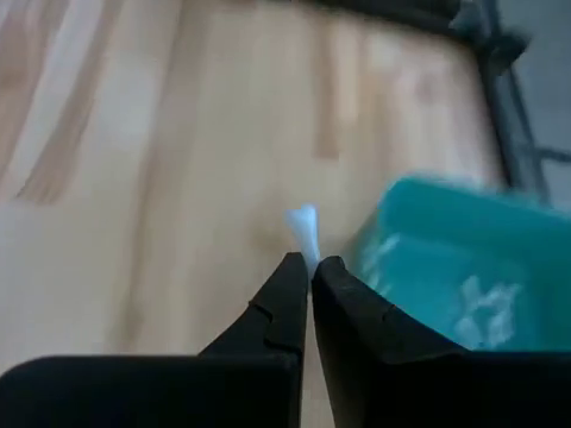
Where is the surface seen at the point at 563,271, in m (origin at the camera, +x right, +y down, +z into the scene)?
(0.236, 0.049, 0.331)

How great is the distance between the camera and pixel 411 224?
0.327 metres

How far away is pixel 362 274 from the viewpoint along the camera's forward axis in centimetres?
26.9

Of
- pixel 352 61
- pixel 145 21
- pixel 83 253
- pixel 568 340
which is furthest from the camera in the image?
pixel 352 61

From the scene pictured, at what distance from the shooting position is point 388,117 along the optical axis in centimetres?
40.5

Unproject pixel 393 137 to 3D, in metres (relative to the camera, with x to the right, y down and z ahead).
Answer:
(0.109, -0.078, 0.394)

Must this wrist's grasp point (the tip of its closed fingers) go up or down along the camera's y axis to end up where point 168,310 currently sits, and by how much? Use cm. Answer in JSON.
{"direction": "down", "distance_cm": 5.0}

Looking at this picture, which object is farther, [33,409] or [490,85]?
[490,85]

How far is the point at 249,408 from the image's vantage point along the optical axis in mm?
35

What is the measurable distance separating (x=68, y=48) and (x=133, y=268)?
0.686 feet

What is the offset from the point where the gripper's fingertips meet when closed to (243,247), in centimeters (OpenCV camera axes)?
(-4.2, 0.8, 19.3)

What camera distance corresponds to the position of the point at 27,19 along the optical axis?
1.087 ft

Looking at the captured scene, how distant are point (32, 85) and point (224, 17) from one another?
19.6cm

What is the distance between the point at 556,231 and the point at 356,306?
32.3cm

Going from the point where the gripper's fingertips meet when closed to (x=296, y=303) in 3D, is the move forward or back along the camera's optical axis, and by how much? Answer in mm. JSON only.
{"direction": "back", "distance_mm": 34}

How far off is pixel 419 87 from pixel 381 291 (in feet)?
0.822

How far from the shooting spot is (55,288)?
0.254 meters

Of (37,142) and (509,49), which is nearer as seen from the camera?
(37,142)

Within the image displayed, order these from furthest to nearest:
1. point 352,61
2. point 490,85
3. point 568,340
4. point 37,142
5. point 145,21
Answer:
point 490,85 → point 352,61 → point 145,21 → point 568,340 → point 37,142

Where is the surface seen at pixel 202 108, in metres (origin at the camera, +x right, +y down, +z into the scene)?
(-0.074, -0.094, 0.345)

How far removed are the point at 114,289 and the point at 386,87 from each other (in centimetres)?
33.5

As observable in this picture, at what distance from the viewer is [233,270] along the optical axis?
293mm

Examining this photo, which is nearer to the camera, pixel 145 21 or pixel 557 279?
pixel 557 279

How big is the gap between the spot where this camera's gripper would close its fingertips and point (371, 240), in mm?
156

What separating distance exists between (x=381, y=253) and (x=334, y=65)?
0.213 meters

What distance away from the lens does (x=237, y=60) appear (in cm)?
37.9

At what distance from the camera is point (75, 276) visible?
26.0 cm
